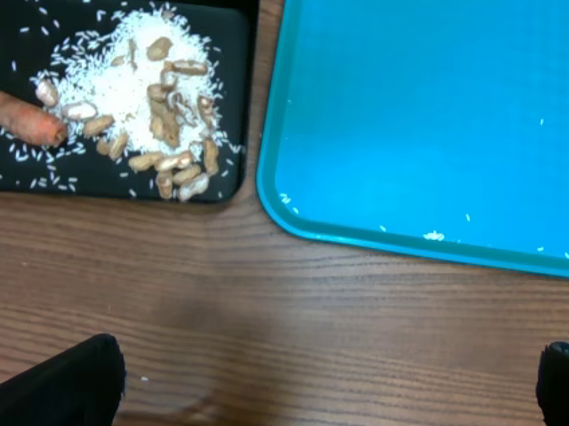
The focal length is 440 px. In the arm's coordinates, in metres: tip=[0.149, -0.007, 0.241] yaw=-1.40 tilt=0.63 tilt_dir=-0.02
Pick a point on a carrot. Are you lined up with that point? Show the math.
Carrot: at (34, 125)
Going straight down, the gripper lands at: (285, 298)
Error right in the image ≈ -0.182 m
Error up in the image ≈ 0.120 m
Image right, in the arm's axes = (cos(yaw), sin(yaw)) = (cos(-1.40), sin(-1.40)) = (0.170, -0.985)
Image up, in the arm's axes = (-sin(yaw), cos(yaw)) = (0.985, 0.170)
Move = error right × image right + error up × image up = -0.182 × (0.170, -0.985) + 0.120 × (0.985, 0.170) = (0.087, 0.200) m
Goal = tip + move = (0.149, -0.007) + (0.087, 0.200) = (0.236, 0.193) m
Length of the move = √(0.087² + 0.200²) = 0.218 m
Lined up (within 0.02 m)? 0.218 ≥ 0.02, so no
